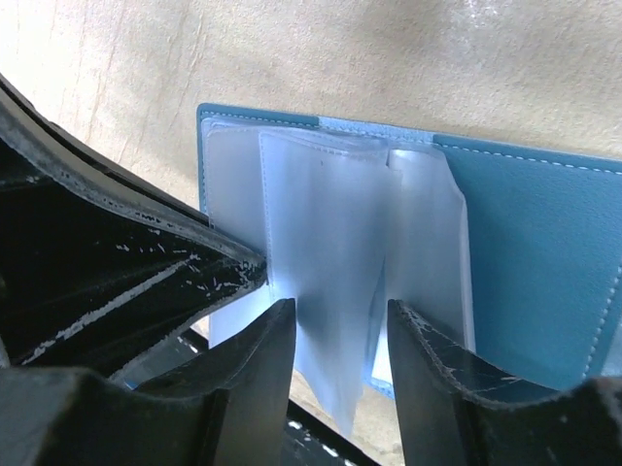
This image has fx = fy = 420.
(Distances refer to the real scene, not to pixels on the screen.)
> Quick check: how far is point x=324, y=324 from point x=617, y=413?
around 122mm
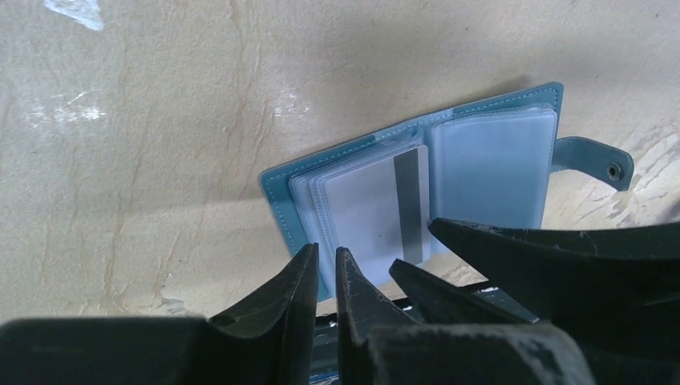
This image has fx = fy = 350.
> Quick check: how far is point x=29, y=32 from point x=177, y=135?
around 51mm
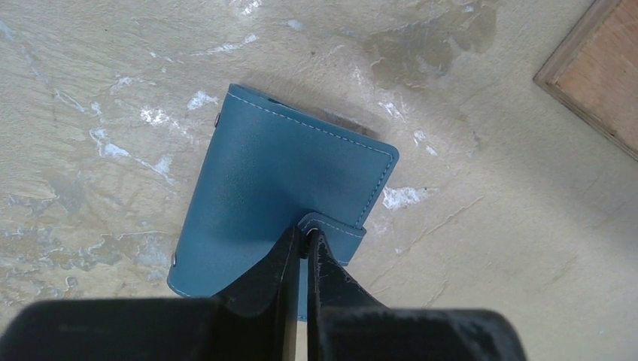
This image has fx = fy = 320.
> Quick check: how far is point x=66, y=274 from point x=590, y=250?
around 303mm
